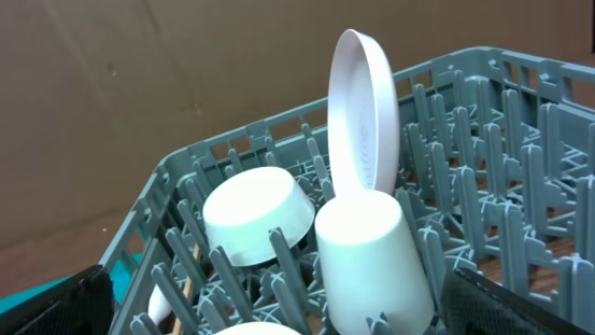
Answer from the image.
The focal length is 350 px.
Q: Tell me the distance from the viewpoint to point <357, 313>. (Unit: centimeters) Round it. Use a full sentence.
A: The z-distance from the camera to point <357, 313> is 22 cm.
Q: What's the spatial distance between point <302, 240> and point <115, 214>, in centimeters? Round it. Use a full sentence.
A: The distance separating point <302, 240> and point <115, 214> is roughly 45 cm.
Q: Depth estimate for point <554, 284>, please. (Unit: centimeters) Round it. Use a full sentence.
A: The camera is separated from point <554, 284> by 26 cm.
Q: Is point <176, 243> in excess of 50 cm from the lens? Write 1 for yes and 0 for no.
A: 0
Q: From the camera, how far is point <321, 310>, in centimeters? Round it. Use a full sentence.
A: From the viewpoint of this photo, point <321, 310> is 29 cm away.
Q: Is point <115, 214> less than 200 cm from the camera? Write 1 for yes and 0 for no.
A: 1
